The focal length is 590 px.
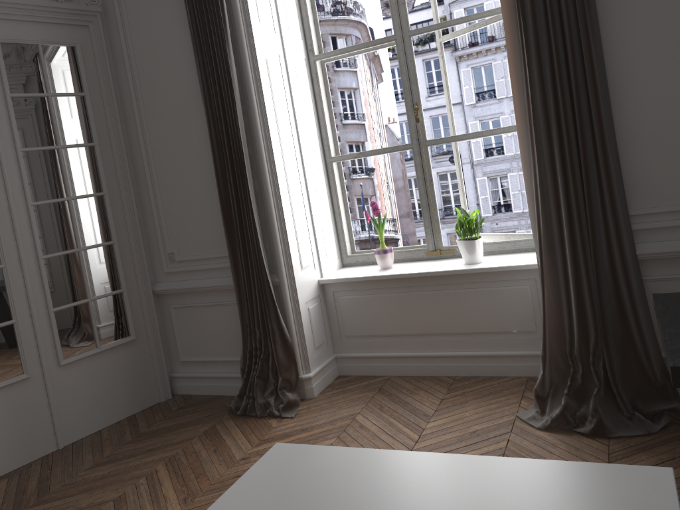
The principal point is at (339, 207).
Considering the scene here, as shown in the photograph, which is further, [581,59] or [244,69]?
[244,69]

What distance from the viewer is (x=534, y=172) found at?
114 inches

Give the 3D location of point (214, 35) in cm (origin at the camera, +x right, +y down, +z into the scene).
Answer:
(-77, -106, 363)

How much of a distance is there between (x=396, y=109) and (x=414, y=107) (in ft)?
9.81

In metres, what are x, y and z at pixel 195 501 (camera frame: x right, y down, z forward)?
(-0.67, 1.37, 2.73)

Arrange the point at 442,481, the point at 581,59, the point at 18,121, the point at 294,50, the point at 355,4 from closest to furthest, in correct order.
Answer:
the point at 442,481, the point at 581,59, the point at 18,121, the point at 294,50, the point at 355,4

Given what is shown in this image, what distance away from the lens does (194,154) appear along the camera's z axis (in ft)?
12.9

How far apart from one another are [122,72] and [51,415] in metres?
2.28

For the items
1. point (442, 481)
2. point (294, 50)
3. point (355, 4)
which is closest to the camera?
point (442, 481)

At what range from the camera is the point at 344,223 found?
4373mm

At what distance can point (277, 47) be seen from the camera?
3873 mm

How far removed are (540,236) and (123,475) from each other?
8.20ft

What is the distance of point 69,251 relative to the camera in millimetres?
3723

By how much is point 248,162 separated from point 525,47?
1721 millimetres

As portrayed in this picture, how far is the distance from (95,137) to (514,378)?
3.09m

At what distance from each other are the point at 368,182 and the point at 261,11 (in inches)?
140

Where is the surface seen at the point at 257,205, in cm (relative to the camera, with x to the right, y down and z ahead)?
(-53, -1, 378)

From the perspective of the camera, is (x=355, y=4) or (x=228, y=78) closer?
(x=228, y=78)

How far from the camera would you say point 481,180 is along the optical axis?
668 cm

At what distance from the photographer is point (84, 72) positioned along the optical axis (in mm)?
3881

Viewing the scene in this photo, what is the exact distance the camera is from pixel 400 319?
3.84 m

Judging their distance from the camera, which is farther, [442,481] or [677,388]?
[677,388]

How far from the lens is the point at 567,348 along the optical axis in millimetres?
2916
